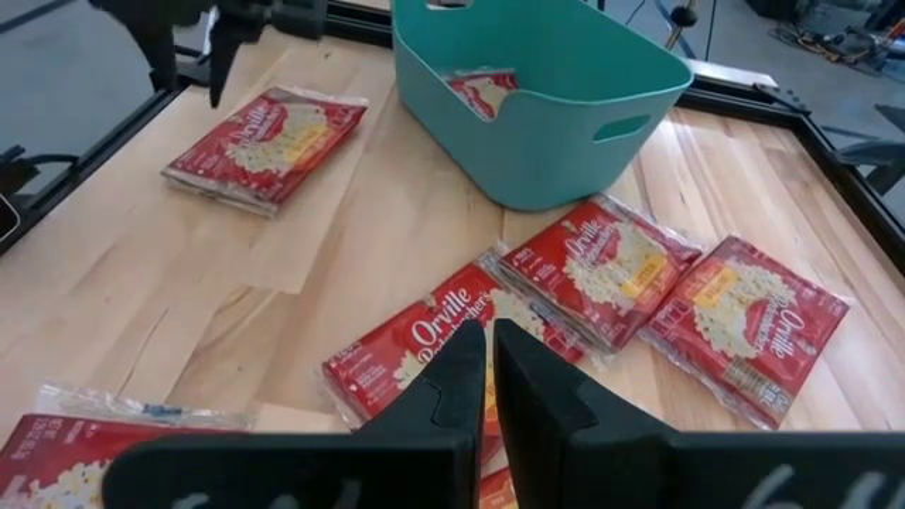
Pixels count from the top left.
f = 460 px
- Which horizontal direction in the frame leads the popcorn bag located at [745, 320] to the packet located at [604, 262]?
- left
- To reach the teal basket located at [545, 154], does the popcorn bag located at [745, 320] need to go left or right, judging by the image?
- left
- Is the teal basket located at [545, 154] located up or down from the popcorn bag located at [745, 320], as seen in the picture?
- up
- Looking at the picture, is the packet located at [604, 262] down or up from the teal basket located at [545, 154]? Just say which.
- down
